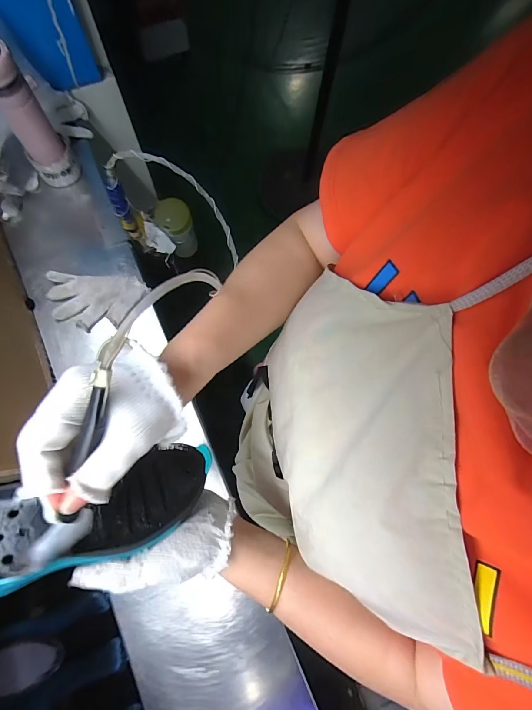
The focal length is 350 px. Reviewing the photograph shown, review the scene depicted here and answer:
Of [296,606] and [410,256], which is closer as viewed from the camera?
[410,256]

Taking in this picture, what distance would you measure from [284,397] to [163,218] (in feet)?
2.107

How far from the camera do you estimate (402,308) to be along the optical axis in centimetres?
20.3

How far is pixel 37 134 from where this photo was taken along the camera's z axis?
0.637 meters

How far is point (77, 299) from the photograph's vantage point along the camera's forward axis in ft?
2.198

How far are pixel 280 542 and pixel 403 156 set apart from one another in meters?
0.330

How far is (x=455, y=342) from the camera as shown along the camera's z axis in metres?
0.183

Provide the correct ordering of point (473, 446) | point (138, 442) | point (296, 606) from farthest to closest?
point (296, 606) → point (138, 442) → point (473, 446)

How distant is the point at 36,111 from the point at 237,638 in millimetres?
956

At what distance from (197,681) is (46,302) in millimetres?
705

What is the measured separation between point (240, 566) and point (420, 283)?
264 mm

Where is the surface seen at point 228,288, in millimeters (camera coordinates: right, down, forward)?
(-33, -60, 314)

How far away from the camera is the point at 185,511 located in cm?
29.5

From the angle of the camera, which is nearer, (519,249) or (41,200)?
(519,249)

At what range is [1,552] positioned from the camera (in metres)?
0.248

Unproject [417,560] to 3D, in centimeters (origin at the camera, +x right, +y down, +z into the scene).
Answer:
(8.3, 11.2, 18.7)

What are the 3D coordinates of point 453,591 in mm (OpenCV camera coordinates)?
(98, 123, 179)

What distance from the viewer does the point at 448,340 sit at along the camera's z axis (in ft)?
0.609

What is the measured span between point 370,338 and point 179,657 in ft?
2.027

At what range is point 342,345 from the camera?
0.767 ft

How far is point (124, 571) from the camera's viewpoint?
25.6 cm

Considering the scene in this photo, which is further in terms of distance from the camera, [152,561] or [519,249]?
[152,561]

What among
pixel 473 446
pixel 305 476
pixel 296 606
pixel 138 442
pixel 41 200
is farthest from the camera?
pixel 41 200
